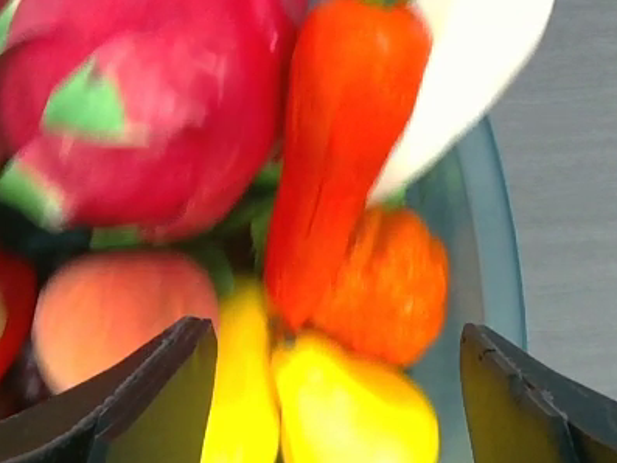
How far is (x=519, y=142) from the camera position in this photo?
331mm

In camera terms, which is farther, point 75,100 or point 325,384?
point 325,384

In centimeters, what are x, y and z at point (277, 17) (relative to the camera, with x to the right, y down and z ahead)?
(-1.0, -6.7, 19.5)

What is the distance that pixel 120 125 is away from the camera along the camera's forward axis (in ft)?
0.601

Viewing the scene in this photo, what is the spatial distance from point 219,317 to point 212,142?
0.072m

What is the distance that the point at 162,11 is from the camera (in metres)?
0.183

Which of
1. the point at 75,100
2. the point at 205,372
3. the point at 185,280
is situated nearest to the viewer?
the point at 205,372

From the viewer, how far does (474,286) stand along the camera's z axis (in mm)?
259

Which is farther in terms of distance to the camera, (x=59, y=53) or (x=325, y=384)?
(x=325, y=384)

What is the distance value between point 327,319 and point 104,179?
0.109m

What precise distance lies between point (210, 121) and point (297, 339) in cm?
10.2

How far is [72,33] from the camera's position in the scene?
18.6 centimetres

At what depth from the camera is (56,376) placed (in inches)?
8.19

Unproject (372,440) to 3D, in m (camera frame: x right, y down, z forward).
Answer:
(0.026, 0.085, 0.242)

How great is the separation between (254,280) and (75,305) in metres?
0.080

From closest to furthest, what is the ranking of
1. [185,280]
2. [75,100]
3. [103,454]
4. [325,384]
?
[103,454] → [75,100] → [185,280] → [325,384]

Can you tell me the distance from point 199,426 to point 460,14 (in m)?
0.156

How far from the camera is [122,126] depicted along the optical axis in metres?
0.183

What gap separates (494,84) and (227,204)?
107 millimetres

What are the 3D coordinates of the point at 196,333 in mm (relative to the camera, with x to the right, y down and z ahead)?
(-25, 23, 136)

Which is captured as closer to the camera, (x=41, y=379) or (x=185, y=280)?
(x=185, y=280)

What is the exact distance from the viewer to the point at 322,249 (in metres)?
0.222

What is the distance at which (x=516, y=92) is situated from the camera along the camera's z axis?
334 mm
